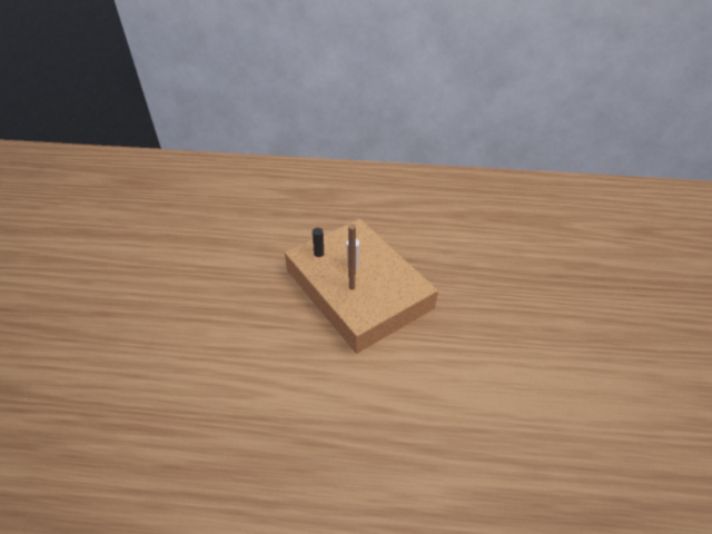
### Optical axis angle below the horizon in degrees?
45

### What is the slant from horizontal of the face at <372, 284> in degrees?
0

